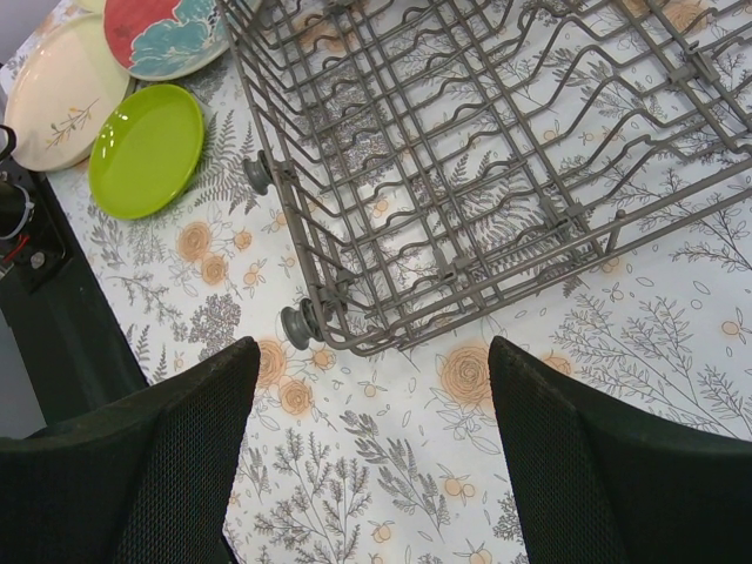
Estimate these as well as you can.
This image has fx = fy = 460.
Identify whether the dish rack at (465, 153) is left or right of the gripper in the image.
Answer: right
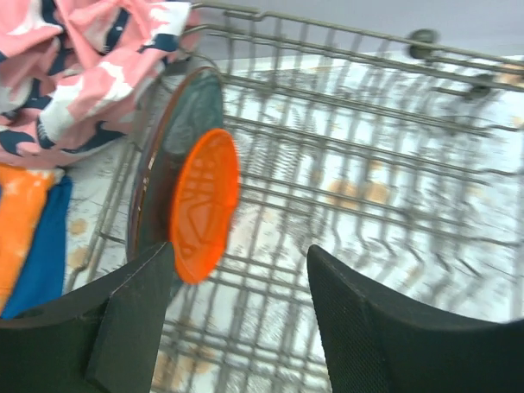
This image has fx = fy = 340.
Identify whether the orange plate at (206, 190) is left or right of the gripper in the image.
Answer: left
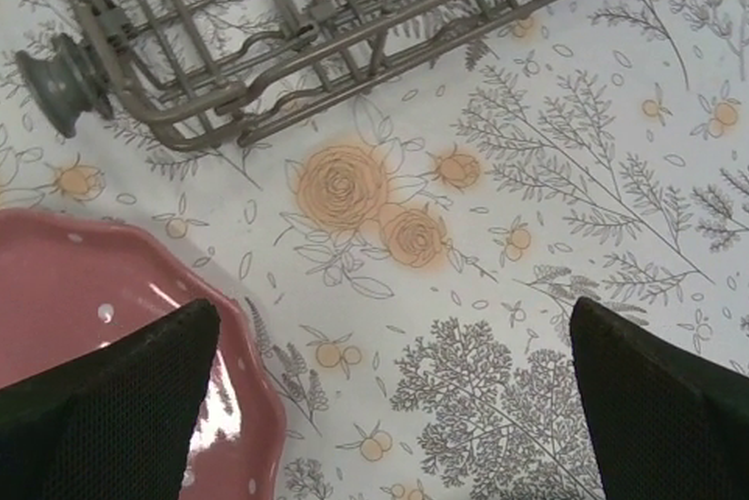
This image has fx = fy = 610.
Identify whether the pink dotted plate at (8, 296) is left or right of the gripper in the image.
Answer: left
